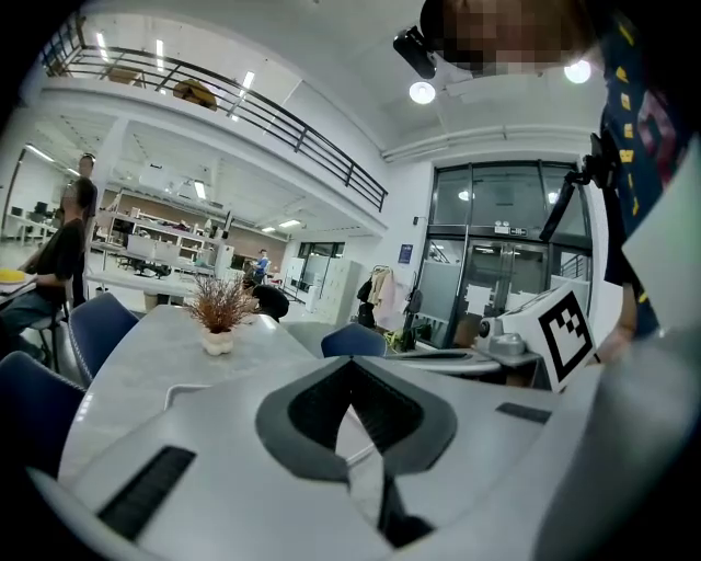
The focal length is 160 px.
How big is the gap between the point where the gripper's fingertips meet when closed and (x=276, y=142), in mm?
2967

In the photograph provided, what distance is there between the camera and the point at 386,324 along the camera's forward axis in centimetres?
348.6

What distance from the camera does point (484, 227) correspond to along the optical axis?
2.703 metres

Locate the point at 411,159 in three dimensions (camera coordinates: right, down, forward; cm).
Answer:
(170.5, -331.1, 383.8)

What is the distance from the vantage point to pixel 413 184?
3.711 meters

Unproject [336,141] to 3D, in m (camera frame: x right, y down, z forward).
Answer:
(-0.273, -2.962, 2.966)

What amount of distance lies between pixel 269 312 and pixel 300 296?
3265 millimetres

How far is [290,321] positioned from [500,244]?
14.905 ft

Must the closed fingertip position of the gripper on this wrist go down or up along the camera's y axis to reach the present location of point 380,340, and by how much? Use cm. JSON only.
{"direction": "down", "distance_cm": 26.0}

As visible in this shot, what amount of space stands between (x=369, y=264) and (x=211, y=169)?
4015 millimetres

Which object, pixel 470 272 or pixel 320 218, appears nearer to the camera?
pixel 470 272

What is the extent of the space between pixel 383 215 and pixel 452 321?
305.5 centimetres

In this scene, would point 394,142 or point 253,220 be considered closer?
point 394,142

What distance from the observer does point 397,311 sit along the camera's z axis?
3.372m

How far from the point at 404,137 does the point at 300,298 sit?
5891 mm

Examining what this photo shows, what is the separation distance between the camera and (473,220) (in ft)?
9.590

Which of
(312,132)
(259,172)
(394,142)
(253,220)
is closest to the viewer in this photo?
(259,172)

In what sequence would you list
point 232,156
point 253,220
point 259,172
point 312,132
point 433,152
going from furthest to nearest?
point 253,220
point 433,152
point 312,132
point 259,172
point 232,156

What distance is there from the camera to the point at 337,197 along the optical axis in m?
2.986

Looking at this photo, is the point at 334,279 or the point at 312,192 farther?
the point at 334,279

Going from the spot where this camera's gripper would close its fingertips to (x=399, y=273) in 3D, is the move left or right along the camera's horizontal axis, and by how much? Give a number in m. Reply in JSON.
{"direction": "right", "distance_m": 1.057}

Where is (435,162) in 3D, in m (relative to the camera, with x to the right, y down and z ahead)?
(2.167, -2.945, 3.403)

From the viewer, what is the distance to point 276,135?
6.847 feet

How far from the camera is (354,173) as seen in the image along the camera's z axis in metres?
3.381

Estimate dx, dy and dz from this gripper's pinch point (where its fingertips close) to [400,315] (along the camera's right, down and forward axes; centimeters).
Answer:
(104.5, 69.3, 320.0)

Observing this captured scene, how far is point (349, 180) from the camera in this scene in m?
3.330

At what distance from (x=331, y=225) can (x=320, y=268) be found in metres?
1.427
